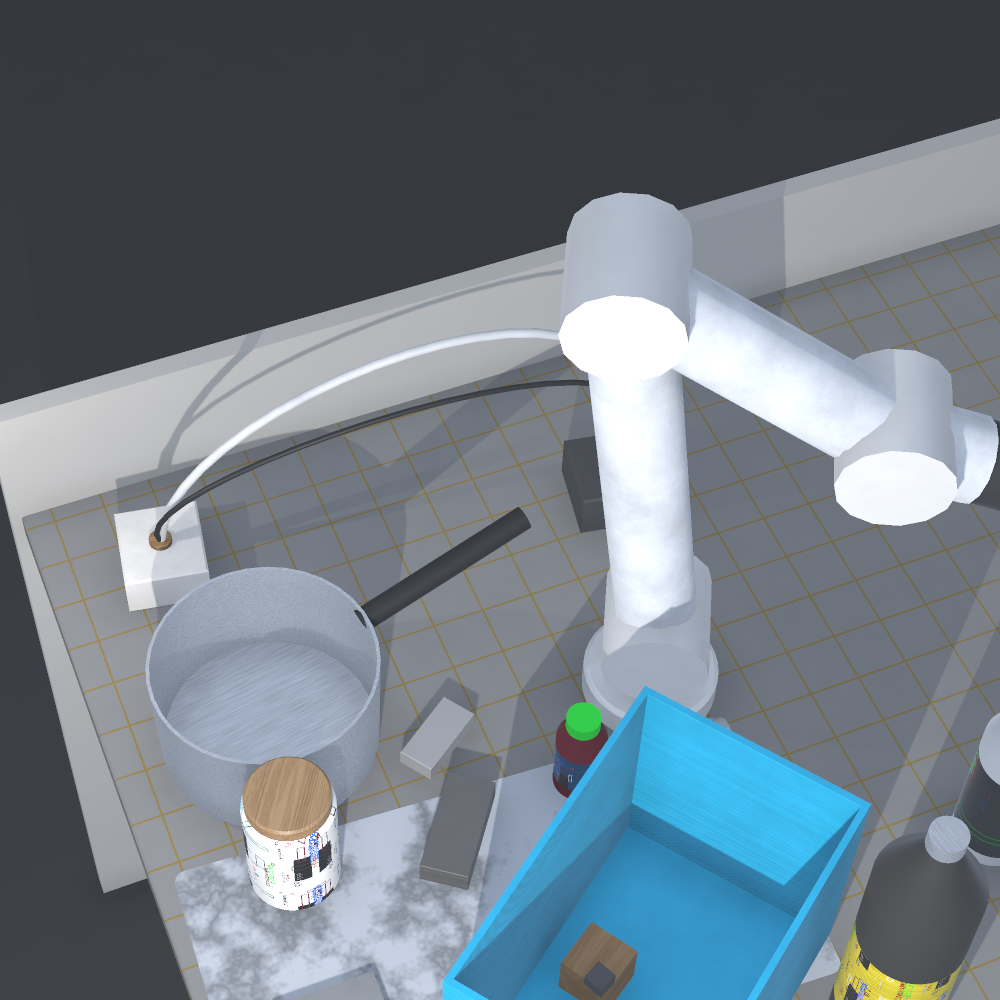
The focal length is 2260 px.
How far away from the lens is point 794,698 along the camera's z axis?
2.050 m

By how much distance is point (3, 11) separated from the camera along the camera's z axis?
146.53 inches

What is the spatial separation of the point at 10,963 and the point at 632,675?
110.5 centimetres

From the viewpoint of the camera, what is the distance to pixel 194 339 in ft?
10.838

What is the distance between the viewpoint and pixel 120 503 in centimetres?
216.4

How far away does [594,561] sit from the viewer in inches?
84.13

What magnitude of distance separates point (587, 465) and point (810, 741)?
33.8 cm

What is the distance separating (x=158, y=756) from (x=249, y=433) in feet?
0.985

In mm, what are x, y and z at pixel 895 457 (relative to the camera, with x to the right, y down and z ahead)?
(294, -32, 1675)

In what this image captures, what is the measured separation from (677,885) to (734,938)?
0.220ft

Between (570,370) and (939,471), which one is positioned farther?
(570,370)

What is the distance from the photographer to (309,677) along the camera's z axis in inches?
80.55

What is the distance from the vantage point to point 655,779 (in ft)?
6.165

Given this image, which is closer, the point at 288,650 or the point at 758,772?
the point at 758,772

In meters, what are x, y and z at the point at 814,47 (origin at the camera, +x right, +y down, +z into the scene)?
(0.519, -0.746, 3.719)

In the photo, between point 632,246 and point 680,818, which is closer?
point 632,246

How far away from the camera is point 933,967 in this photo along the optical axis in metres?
1.694
